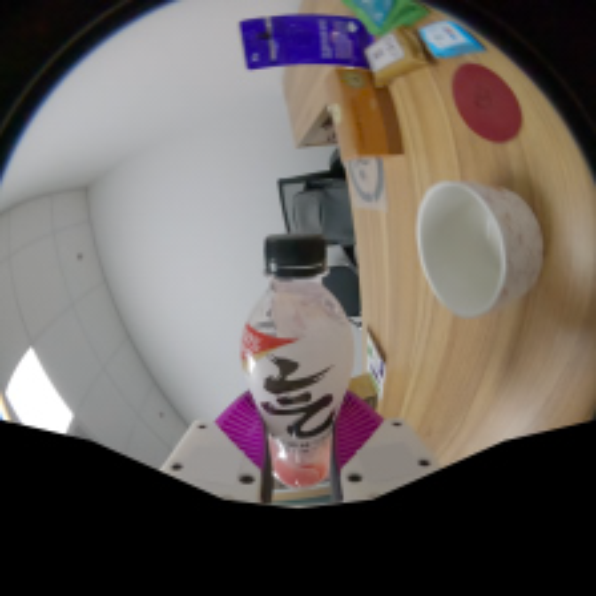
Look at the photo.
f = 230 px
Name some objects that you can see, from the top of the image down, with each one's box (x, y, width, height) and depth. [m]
black office chair: [277, 152, 85, 167], 1.082 m
brown cardboard box: [349, 372, 29, 38], 0.675 m

